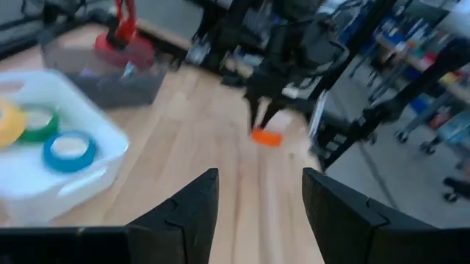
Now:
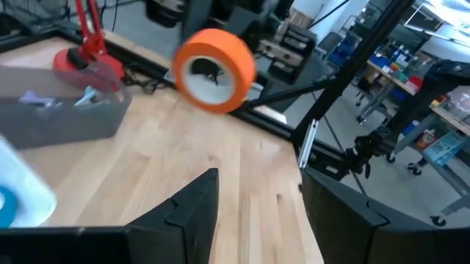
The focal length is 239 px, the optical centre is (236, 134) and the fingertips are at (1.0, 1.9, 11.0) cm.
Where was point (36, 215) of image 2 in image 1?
[111, 155]
